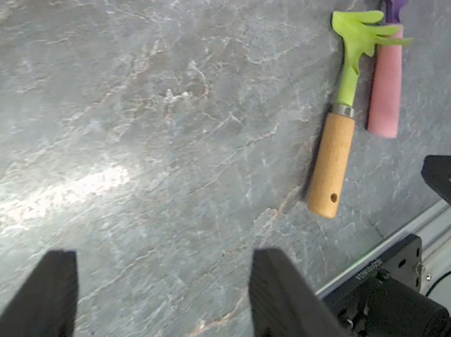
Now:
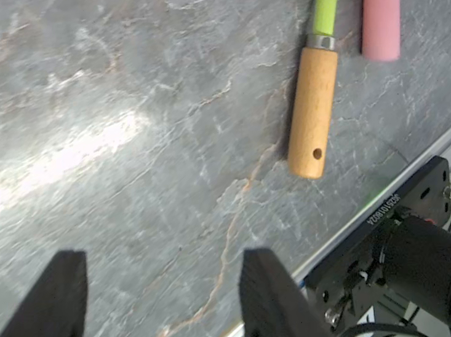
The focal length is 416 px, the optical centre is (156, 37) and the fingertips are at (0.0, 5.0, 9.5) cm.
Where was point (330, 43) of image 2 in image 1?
[350, 112]
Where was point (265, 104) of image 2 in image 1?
[297, 151]
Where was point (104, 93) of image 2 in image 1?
[197, 112]
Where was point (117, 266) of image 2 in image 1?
[180, 255]
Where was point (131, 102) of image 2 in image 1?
[212, 124]
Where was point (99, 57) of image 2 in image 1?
[199, 85]
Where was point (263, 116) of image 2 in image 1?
[294, 161]
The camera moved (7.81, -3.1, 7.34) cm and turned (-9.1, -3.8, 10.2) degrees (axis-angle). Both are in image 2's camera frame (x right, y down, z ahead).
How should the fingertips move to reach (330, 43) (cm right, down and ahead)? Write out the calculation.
Match in image 1: (350, 112)
Lens distortion: small
Without the rotation = (350, 112) rotated by (9.1, 3.8, -10.2) degrees = (387, 8)
Shift in x = 387 - 330 = 57 px
Pixels from centre = 387 - 156 = 231 px
Depth = (focal length * move right - pixels from centre * move ahead) / shift = (416 * 7.81 - 231 * 7.34) / 57 = (3248.96 - 1695.54) / 57 = 1553.42 / 57 = 27.3 cm
Right of the camera = (x - centre x) * depth / focal length = (330 - 156) * 27.3 / 416 = 11.4 cm
Down from the camera = (y - centre y) * depth / focal length = (43 - 37) * 27.3 / 416 = 0.4 cm
Offset = (right, down, depth) - fingertips = (11.4, 0.4, 27.3) - (0.0, 5.0, 9.5) = (11.4, -4.6, 17.8) cm
Would the fingertips close on that exact spot? no
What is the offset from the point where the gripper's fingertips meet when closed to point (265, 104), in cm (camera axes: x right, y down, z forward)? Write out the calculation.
Match in image 1: (297, 151)
Lens distortion: small
Without the rotation = (297, 151) rotated by (9.1, 3.8, -10.2) degrees = (337, 56)
Shift in x = 337 - 265 = 72 px
Pixels from centre = 337 - 156 = 181 px
Depth = (focal length * move right - pixels from centre * move ahead) / shift = (416 * 7.81 - 181 * 7.34) / 72 = (3248.96 - 1328.54) / 72 = 1920.42 / 72 = 26.7 cm
Right of the camera ~ 7.0 cm
Down from the camera ~ 4.1 cm
Offset = (right, down, depth) - fingertips = (7.0, 4.1, 26.7) - (0.0, 5.0, 9.5) = (7.0, -0.9, 17.2) cm
Would the fingertips close on that exact spot? no
